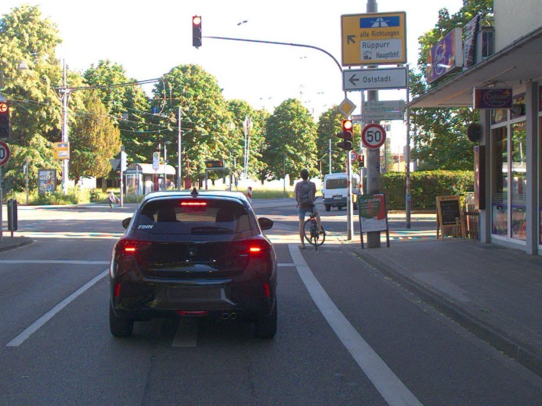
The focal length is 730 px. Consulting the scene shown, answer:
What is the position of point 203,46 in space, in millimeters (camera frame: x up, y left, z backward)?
(4252, 1910, -20576)

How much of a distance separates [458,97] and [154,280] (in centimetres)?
1183

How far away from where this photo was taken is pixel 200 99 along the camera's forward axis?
74.5 m

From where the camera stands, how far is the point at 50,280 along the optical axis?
11407mm

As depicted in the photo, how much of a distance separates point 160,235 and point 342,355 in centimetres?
203

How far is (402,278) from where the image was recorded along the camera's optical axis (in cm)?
1172

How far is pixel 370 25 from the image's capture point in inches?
694

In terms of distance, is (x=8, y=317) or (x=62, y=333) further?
(x=8, y=317)

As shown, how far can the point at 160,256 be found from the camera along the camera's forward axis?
7000mm

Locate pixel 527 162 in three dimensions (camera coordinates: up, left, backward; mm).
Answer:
(746, -4905, -14356)

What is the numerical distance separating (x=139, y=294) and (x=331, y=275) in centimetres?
611

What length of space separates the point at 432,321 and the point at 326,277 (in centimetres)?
394

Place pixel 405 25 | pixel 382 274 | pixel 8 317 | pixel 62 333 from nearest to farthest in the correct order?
pixel 62 333 < pixel 8 317 < pixel 382 274 < pixel 405 25

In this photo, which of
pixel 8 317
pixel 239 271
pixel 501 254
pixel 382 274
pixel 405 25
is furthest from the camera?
pixel 405 25

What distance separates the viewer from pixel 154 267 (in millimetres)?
6898

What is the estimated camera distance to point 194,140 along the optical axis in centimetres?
7455

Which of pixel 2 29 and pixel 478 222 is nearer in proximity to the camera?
pixel 478 222

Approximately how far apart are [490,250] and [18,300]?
956cm

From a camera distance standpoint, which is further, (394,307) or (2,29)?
(2,29)

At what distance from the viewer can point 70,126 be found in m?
61.4

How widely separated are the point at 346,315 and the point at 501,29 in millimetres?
9334

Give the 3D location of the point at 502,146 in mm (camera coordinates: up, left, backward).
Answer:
(1246, -5306, -17101)

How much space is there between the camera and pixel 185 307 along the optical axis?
6.80 metres
